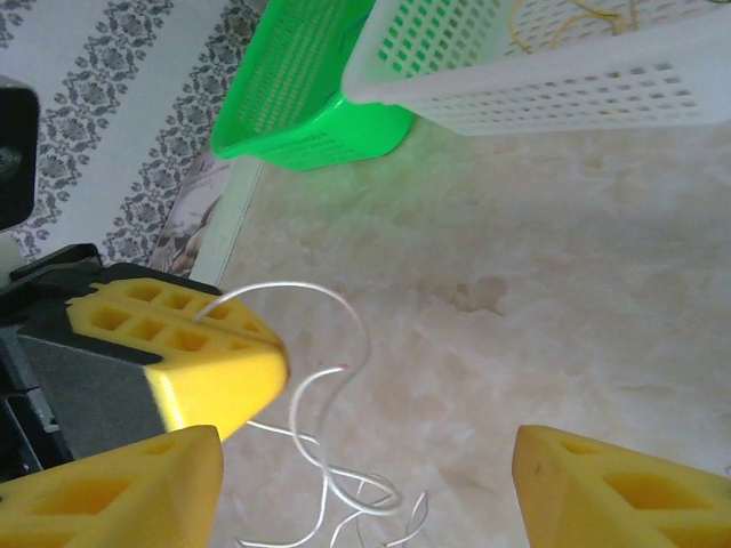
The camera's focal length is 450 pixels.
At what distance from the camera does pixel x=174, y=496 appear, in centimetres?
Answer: approximately 7.2 centimetres
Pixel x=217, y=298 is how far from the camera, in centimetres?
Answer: approximately 15.4 centimetres
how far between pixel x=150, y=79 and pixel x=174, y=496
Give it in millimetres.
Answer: approximately 754 millimetres
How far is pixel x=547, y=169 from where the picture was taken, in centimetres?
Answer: approximately 30.5 centimetres
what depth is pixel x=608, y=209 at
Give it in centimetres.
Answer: approximately 26.4 centimetres
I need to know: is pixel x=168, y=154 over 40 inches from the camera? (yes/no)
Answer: no
